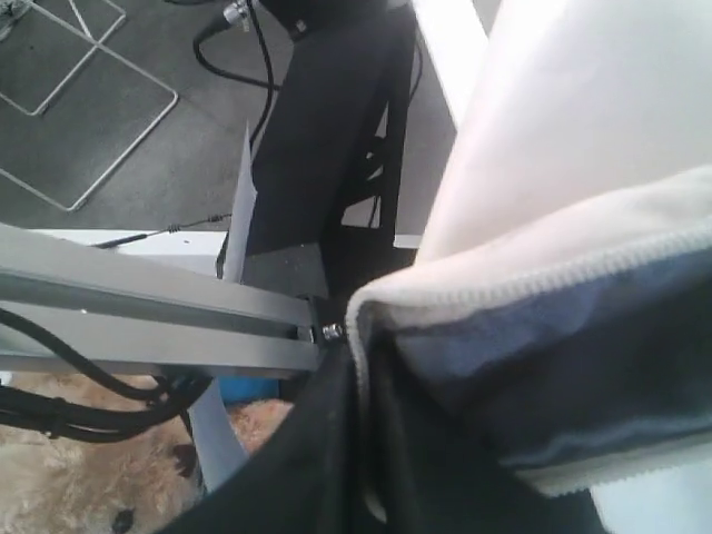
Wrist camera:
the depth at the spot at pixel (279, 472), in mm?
73 mm
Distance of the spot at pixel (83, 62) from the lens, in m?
2.313 m
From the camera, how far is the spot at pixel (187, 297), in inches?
8.6 in
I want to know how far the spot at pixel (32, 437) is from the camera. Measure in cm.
25.2 cm
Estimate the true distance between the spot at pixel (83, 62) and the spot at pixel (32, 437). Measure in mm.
2436 mm
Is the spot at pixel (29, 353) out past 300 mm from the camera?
no
